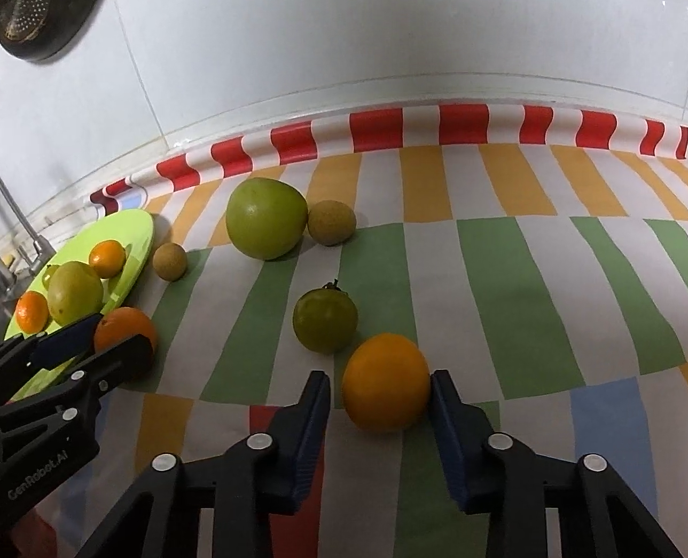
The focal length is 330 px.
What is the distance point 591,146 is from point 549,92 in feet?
0.213

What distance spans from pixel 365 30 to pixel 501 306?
0.775 feet

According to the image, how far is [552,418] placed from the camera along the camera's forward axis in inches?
3.95

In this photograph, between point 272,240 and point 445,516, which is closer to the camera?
point 445,516

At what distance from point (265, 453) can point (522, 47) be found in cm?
32.0

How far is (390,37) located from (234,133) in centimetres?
16.4

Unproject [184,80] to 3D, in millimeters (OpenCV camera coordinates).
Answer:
(-159, -191, 249)

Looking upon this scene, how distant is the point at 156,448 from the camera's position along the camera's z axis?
0.413ft

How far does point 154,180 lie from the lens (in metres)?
0.308

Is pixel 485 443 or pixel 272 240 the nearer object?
pixel 485 443

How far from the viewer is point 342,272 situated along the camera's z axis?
178 mm

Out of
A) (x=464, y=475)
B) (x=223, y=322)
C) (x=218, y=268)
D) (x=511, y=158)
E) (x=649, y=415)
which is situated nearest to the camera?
(x=464, y=475)

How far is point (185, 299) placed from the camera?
0.193 meters

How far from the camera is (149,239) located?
224mm

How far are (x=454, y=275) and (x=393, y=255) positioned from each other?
0.036 metres

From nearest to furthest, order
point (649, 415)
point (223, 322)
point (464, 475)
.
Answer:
point (464, 475) → point (649, 415) → point (223, 322)

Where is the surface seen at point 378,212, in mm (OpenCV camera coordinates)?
(22, -43, 208)

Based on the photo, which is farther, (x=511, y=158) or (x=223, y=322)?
(x=511, y=158)

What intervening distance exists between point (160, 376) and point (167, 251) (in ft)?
0.281

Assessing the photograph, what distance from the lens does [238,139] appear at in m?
0.272

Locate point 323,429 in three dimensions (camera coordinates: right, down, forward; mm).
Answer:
(-8, 49, 100)

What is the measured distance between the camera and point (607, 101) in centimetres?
20.3

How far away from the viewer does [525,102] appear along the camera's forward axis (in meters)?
0.220
